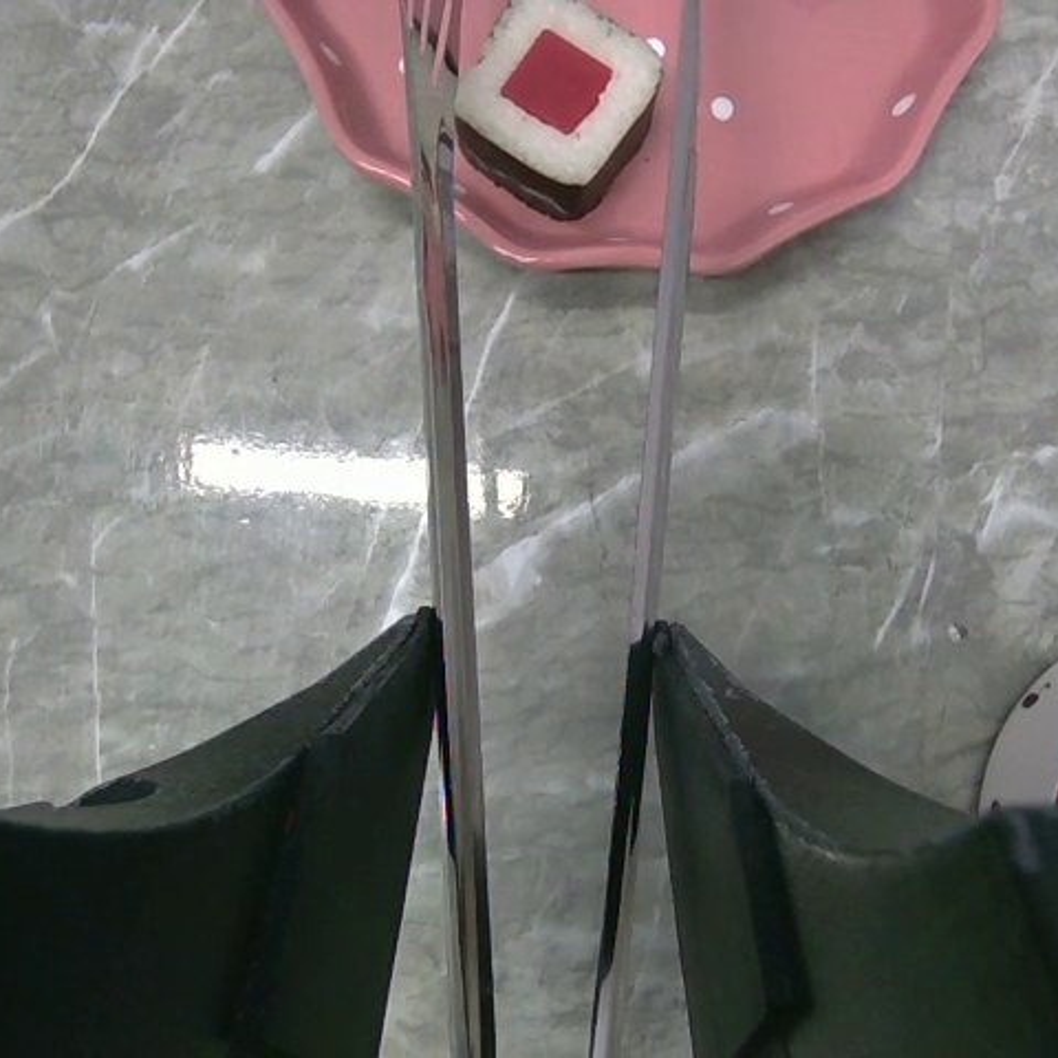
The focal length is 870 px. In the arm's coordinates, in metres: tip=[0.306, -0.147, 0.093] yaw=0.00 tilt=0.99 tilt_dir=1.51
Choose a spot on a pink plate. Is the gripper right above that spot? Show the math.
Pink plate: pixel (825, 93)
Spot straight below the gripper: (533, 632)
Gap right in the image ~ 0.077 m
Gap up in the image ~ 0.148 m
Image right, in the arm's axes = (cos(yaw), sin(yaw)) = (cos(0.00), sin(0.00)) = (1.000, 0.000)
Image up, in the arm's axes = (-sin(yaw), cos(yaw)) = (0.000, 1.000)
Move = gap right * image right + gap up * image up = 0.077 * (1.000, 0.000) + 0.148 * (0.000, 1.000) = (0.077, 0.148) m
New position = tip + move = (0.306, -0.147) + (0.077, 0.148) = (0.383, 0.001) m
Length of the move = sqrt(0.077**2 + 0.148**2) = 0.167 m
Lined up (within 0.02 m)? 0.167 >= 0.02, so no
